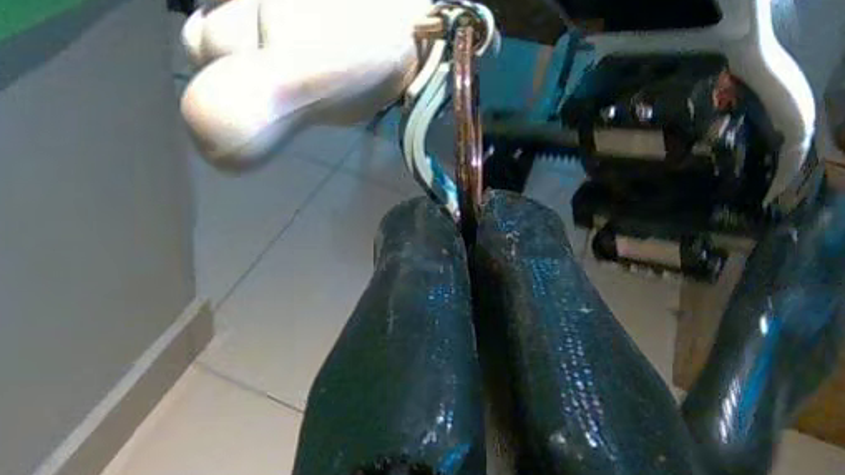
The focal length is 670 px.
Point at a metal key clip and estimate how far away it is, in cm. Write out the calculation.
Position in the image: (460, 32)
Edge pixels: (405, 114), (478, 122)
Size in the image = sqrt((478 - 405)**2 + (122 - 114)**2) = 73 px
Real size ~ 1.1 cm
Depth = focal length * real size / size in the image = 670 * 1.1 / 73 = 10.1 cm
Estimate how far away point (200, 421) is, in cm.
94.3
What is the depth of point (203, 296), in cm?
100.4
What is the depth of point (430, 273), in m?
0.07
